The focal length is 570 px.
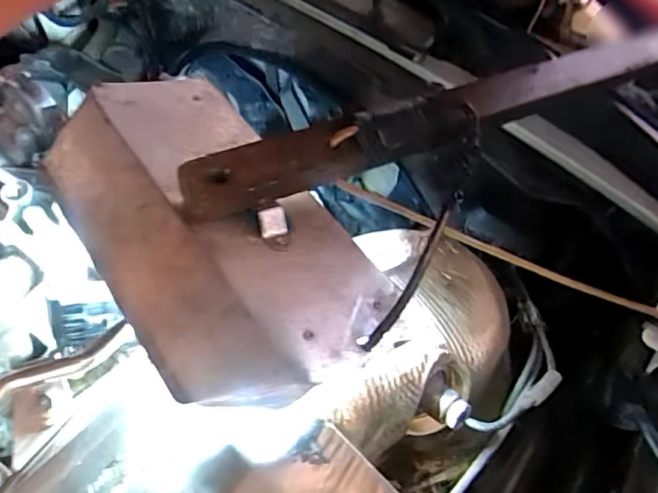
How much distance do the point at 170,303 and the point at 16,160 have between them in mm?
213

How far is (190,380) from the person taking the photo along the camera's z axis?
26.2 centimetres

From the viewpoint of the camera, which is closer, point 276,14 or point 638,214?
point 638,214

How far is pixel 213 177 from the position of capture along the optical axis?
0.954 ft

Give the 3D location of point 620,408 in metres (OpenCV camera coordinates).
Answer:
(0.204, 0.114, 0.416)

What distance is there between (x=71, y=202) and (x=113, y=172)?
2.8cm

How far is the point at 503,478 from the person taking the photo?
22.14 inches

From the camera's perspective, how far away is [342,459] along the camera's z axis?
0.280 metres

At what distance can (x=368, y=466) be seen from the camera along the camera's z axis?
28.7 centimetres

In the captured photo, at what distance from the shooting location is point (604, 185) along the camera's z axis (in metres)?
0.489

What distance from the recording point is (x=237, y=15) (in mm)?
655

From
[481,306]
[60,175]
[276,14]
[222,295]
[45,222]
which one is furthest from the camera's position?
[276,14]

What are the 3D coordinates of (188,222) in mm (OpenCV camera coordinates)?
(-73, -13, 292)

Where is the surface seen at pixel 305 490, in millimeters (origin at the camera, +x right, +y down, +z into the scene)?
(-11, 114, 266)

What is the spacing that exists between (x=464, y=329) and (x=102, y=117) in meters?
0.272

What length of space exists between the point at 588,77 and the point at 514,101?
0.210 feet

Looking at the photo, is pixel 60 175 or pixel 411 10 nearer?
pixel 60 175

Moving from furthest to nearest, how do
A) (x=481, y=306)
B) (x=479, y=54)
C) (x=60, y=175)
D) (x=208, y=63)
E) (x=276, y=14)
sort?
(x=208, y=63) > (x=276, y=14) > (x=479, y=54) > (x=481, y=306) > (x=60, y=175)

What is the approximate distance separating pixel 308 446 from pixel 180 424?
6.1 centimetres

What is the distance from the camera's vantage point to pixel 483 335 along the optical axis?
0.406m

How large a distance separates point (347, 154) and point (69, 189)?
0.158 metres

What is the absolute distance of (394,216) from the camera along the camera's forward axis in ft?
2.248
